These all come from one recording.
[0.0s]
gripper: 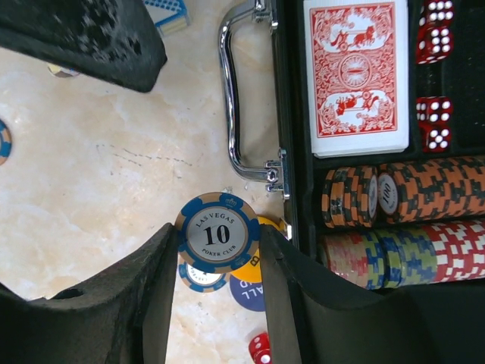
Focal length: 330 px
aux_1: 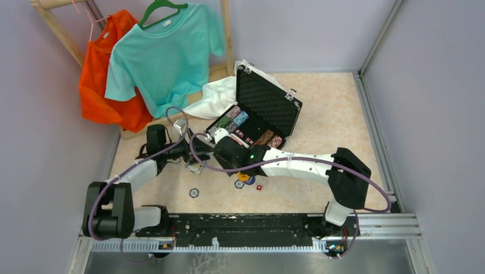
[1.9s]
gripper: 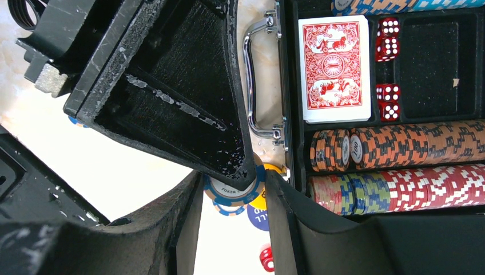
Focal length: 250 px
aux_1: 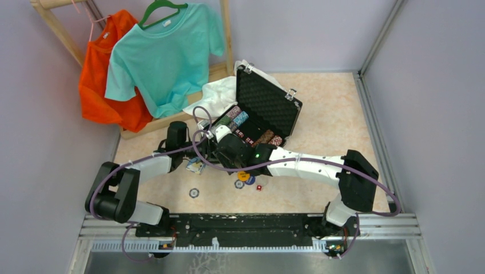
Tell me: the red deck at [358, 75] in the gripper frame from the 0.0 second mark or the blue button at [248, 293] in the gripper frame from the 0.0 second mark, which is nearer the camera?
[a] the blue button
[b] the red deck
b
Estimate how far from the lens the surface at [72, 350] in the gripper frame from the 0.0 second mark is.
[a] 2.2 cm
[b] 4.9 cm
b
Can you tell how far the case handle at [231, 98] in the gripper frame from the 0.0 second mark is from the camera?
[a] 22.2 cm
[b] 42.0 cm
a
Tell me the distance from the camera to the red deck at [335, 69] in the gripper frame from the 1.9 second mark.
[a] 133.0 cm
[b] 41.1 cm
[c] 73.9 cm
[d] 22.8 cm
d
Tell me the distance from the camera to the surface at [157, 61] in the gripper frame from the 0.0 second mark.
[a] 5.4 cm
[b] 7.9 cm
b
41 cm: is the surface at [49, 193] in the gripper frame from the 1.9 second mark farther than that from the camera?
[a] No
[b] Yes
a
